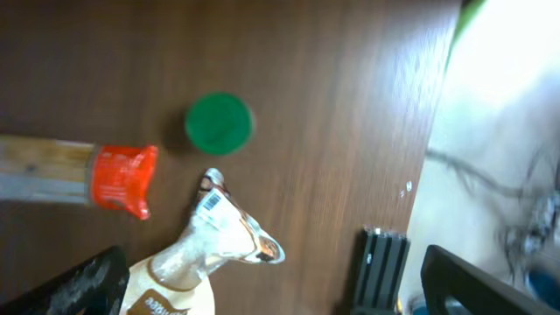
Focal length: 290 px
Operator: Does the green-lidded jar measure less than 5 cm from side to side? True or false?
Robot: false
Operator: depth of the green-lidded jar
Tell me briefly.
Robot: Estimated at 29 cm.
